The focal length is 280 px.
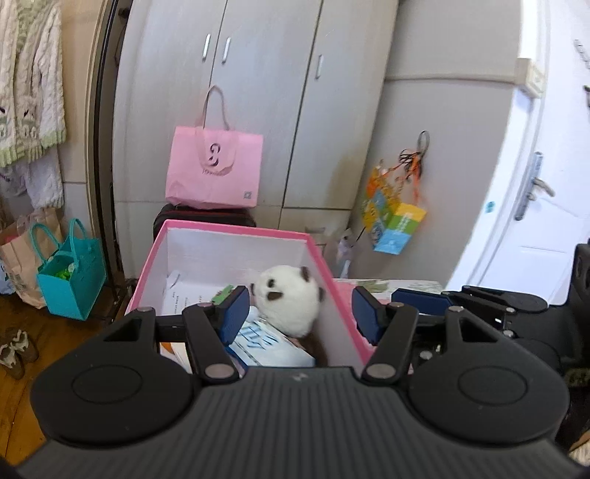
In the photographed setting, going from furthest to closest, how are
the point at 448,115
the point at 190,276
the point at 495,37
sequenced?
the point at 448,115, the point at 495,37, the point at 190,276

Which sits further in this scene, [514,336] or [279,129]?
[279,129]

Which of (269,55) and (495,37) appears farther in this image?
(269,55)

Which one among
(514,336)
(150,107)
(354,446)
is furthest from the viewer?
(150,107)

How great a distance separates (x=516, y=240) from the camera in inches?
26.81

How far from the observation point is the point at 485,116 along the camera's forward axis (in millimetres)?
581

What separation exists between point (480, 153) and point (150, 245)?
121.4 cm

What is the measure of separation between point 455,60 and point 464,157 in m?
0.342

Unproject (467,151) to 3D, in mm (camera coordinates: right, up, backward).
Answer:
(484, 215, -656)

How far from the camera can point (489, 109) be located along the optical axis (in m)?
0.562

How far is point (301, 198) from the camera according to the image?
1165 millimetres

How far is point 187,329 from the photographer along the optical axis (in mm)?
79

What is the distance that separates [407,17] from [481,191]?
87.3 centimetres

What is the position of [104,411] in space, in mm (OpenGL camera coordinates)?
(-42, -40, -38)

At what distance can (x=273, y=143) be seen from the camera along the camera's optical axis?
39.96 inches

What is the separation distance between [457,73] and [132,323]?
96.8 cm

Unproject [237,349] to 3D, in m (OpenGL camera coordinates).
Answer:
(-0.058, -0.118, -0.243)

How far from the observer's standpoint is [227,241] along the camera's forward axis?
36.5 centimetres

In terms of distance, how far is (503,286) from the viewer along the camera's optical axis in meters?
0.766

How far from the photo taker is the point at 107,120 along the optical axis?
0.785 m

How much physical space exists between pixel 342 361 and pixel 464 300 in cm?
13.3

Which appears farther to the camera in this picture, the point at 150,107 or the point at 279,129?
the point at 279,129

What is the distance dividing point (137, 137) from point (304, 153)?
648mm
